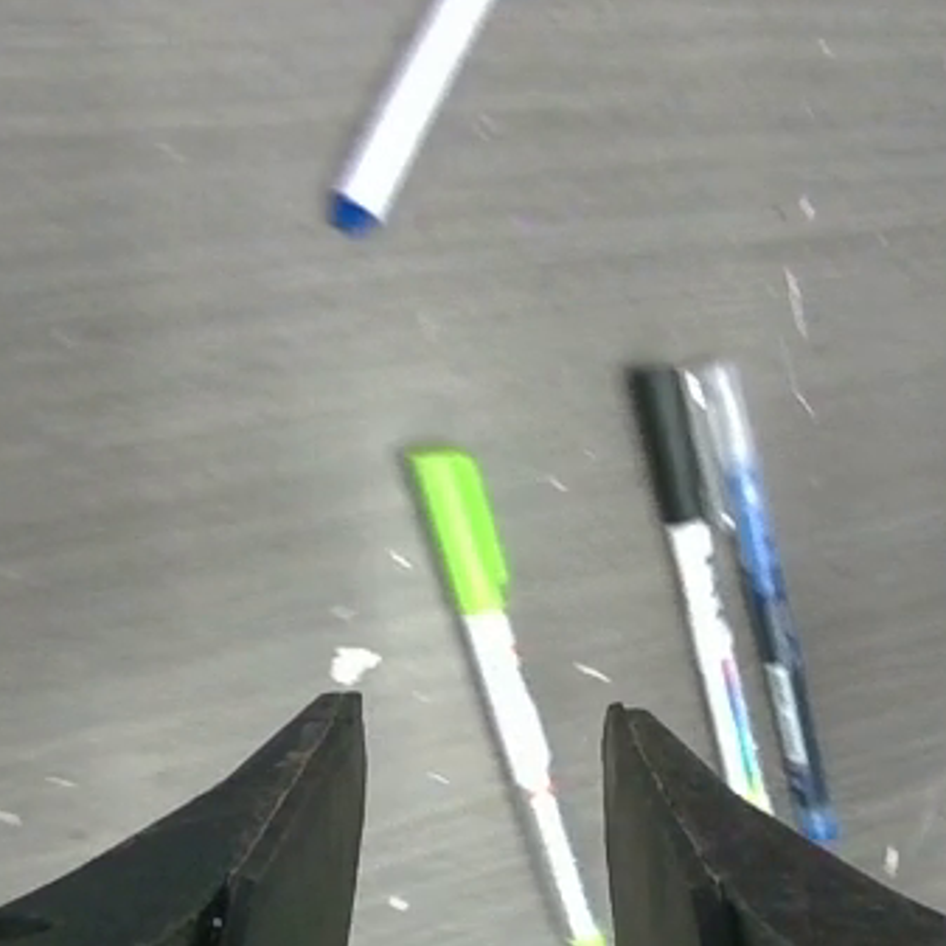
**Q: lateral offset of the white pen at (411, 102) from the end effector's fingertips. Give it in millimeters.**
left by 17

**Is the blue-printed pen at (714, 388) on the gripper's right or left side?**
right

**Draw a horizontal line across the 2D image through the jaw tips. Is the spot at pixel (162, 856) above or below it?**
below

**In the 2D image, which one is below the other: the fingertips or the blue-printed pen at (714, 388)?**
the fingertips

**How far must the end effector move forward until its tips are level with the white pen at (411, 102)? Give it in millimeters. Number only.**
159

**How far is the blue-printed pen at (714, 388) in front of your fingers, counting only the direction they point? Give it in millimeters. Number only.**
139

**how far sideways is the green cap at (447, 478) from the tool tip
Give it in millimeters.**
left by 9

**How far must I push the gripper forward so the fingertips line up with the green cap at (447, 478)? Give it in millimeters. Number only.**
101

